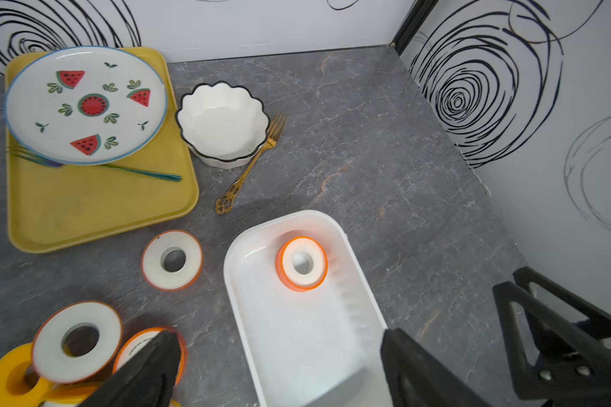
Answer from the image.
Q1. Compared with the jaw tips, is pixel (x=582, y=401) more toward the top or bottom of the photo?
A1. bottom

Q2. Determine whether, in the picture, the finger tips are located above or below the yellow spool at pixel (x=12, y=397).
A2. above

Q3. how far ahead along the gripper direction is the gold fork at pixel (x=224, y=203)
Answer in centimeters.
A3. 26.0cm

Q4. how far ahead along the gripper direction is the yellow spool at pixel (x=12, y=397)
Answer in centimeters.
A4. 6.2cm

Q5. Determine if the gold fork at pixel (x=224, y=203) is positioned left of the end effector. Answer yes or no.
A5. yes

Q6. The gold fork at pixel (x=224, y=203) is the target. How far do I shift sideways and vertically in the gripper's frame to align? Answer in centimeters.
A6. left by 8.4cm / down by 7.0cm

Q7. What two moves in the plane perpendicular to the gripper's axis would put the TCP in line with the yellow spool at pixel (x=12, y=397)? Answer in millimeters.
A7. left by 258mm / down by 168mm

